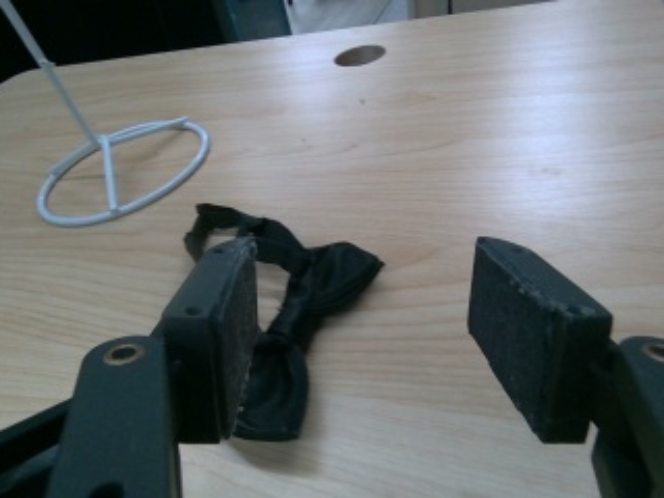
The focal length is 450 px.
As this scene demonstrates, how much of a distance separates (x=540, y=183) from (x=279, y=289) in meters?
0.15

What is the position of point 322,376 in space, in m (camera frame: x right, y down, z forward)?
(-0.004, 0.052, 0.182)

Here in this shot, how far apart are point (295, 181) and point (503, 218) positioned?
0.425ft

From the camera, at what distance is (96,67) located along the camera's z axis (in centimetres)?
59.8

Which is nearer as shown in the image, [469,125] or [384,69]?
[469,125]

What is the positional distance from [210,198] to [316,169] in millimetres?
72

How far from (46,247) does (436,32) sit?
379mm

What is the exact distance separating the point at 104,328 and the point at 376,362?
14.1cm

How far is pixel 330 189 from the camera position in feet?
0.91

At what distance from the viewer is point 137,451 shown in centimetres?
5.0

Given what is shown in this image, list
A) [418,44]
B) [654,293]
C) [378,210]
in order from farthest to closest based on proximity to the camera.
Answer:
1. [418,44]
2. [378,210]
3. [654,293]

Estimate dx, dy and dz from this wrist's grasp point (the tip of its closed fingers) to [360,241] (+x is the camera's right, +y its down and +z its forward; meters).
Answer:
(0.007, -0.010, 0.124)

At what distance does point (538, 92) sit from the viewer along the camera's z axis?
31.0 centimetres

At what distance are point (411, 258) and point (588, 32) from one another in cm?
28.5

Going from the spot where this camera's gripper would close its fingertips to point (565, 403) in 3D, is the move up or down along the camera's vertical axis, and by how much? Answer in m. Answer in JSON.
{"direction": "down", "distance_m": 0.019}

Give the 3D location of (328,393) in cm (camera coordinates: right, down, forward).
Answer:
(-0.1, 5.7, 17.7)

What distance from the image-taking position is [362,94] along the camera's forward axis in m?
0.36

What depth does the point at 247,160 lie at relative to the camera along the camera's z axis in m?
0.32

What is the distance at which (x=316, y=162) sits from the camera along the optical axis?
0.991 feet

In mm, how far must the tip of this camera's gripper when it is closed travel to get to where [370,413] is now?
78

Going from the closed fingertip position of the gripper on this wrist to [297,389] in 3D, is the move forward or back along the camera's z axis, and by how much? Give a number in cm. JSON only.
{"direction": "forward", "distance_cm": 5.3}

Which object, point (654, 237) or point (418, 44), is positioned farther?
point (418, 44)

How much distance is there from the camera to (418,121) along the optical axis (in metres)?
0.31

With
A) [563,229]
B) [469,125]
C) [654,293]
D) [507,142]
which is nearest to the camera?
[654,293]

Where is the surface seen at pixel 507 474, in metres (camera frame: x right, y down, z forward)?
(0.056, 0.072, 0.144)

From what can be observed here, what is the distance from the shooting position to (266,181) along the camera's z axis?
29.8 centimetres
